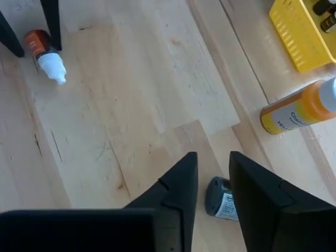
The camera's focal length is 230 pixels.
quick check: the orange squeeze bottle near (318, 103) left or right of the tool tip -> right
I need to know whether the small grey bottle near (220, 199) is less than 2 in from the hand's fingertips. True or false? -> false
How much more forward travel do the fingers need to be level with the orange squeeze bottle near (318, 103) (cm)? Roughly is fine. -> 8 cm
